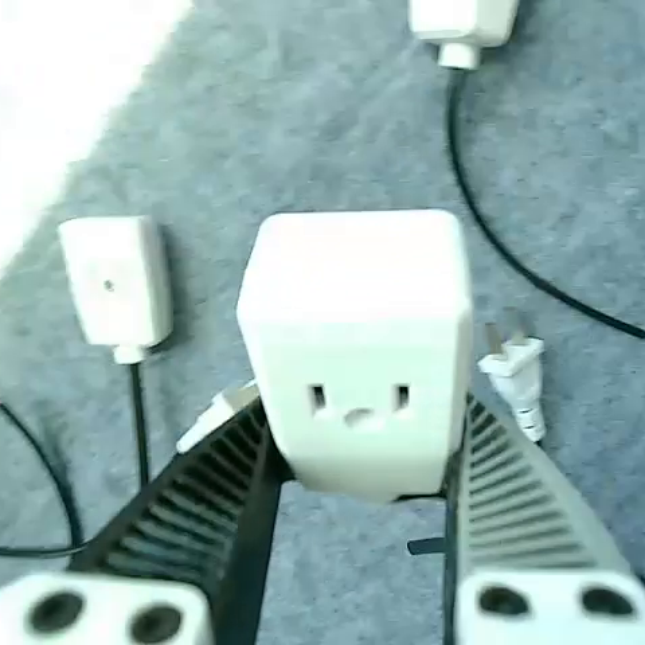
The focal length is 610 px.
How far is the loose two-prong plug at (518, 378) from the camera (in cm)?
23.0
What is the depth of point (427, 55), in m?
0.206
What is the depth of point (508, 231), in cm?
22.3
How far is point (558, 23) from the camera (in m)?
0.200
